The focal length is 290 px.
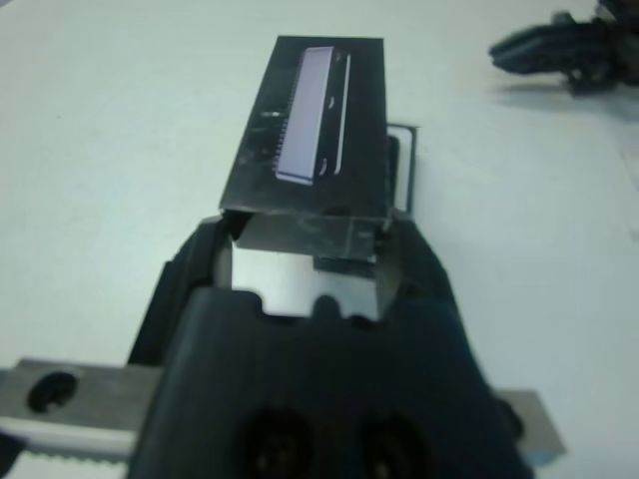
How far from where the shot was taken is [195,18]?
34.6 centimetres

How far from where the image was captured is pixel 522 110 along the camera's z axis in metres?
0.237

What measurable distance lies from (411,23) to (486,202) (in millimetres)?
241

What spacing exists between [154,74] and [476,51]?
1.039 ft

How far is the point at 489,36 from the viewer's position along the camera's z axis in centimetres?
29.5

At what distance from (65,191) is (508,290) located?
309 mm

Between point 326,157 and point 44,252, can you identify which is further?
point 44,252

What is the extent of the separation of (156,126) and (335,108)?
0.656ft

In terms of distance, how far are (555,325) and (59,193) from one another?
0.337 m

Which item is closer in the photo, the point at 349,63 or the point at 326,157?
the point at 326,157

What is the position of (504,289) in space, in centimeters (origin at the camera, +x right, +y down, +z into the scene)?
(11.3, 2.7, 16.6)

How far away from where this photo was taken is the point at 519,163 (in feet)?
0.688

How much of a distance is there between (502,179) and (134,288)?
253mm

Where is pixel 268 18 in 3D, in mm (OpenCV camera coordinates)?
(-42, -257, 337)

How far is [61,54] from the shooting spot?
323 mm

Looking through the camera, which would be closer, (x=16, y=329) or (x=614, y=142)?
(x=16, y=329)

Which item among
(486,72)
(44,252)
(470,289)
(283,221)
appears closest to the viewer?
(283,221)

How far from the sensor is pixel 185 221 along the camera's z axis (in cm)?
20.1

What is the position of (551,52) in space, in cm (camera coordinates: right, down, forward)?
(18.1, -13.9, 20.9)

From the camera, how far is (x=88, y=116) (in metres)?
0.264

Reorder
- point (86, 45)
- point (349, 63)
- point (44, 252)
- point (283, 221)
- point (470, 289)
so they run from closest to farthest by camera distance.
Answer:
point (283, 221) < point (349, 63) < point (470, 289) < point (44, 252) < point (86, 45)

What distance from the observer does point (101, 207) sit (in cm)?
21.2

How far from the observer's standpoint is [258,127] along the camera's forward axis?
0.372 ft
